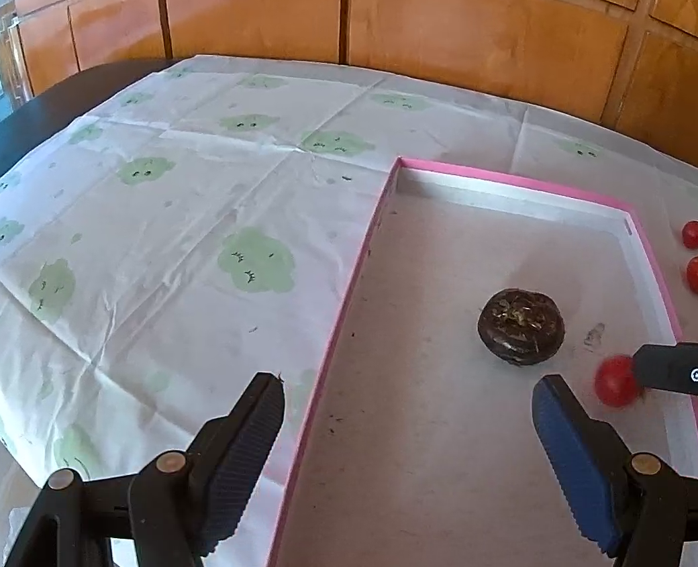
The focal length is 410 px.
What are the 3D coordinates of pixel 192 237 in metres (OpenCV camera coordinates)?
(-0.113, -0.031, 0.280)

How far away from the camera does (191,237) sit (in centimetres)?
28.0

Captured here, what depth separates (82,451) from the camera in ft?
0.561

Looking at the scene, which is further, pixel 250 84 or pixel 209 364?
pixel 250 84

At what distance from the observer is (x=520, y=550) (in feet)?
0.453

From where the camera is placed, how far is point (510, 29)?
410 mm

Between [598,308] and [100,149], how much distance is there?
1.634ft

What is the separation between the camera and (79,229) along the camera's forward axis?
0.294 m

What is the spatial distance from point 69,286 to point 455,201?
0.967 ft

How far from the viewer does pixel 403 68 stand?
1.671ft

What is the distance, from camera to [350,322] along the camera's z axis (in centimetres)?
22.2

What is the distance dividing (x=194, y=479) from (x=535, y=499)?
0.151 m

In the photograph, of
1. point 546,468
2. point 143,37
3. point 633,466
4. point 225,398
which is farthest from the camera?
point 143,37

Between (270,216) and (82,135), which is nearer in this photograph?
(270,216)

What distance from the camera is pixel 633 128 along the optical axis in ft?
1.368

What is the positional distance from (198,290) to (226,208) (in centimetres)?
8.2

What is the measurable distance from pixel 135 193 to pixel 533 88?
476 mm

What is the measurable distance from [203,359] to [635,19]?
0.556 m

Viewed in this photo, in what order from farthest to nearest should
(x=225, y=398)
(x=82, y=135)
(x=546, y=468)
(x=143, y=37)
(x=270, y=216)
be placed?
(x=143, y=37) > (x=82, y=135) > (x=270, y=216) > (x=225, y=398) > (x=546, y=468)

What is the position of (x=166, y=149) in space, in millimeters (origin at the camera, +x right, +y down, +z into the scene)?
(-188, -130, 372)

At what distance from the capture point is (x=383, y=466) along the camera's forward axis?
17.0 centimetres

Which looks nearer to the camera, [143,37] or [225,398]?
[225,398]

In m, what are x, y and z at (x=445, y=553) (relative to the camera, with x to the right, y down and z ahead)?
(0.036, 0.113, 0.141)
